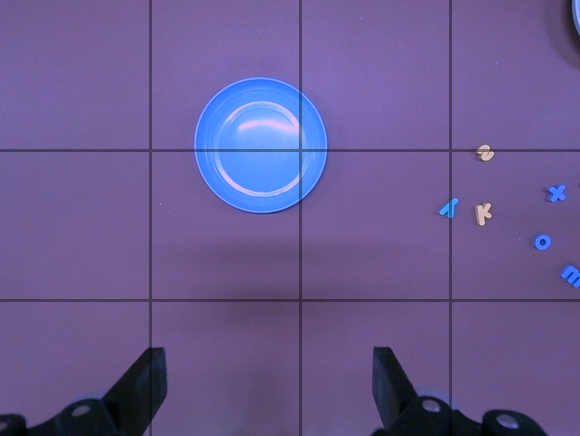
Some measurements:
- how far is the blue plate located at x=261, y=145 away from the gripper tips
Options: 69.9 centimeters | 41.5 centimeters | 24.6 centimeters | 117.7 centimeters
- 41.5 centimeters
